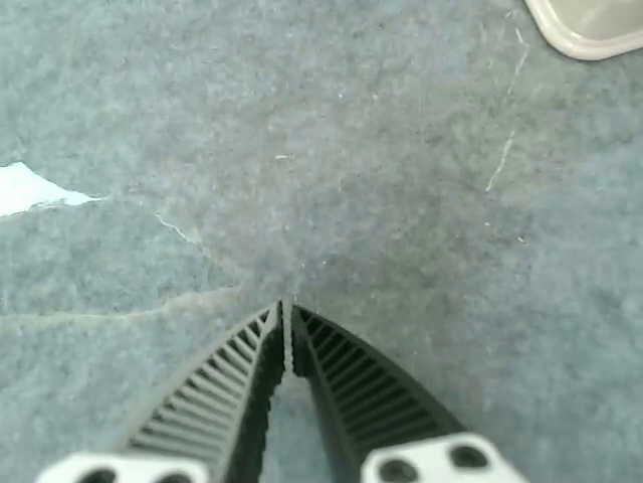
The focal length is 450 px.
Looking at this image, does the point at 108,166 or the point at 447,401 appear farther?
the point at 108,166

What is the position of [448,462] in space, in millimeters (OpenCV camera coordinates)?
(20, 35, 72)

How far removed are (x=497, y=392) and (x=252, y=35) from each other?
16.2 cm

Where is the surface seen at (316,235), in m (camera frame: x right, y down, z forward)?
(-0.001, -0.002, 0.161)

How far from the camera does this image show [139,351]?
15.1cm

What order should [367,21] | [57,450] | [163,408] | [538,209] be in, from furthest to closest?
[367,21] > [538,209] > [57,450] > [163,408]

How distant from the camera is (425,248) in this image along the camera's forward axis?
16.0 cm

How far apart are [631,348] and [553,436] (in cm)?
4.0

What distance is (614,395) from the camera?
5.74 inches

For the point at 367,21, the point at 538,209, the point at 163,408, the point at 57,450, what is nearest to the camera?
the point at 163,408

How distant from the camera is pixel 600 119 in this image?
0.569ft

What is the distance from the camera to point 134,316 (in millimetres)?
154

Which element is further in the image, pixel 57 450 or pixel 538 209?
pixel 538 209

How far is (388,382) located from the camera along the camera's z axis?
97 millimetres

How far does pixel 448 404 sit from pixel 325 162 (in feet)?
0.307

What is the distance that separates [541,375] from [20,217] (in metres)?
0.188

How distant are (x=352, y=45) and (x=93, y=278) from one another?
0.132m

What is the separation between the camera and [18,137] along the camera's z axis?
17.3 centimetres

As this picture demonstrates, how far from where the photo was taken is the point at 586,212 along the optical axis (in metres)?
0.163

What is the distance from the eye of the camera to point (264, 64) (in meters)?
0.181

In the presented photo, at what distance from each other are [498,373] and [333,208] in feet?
0.257

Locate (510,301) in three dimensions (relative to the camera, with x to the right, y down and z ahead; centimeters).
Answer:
(6.5, 2.0, 15.4)
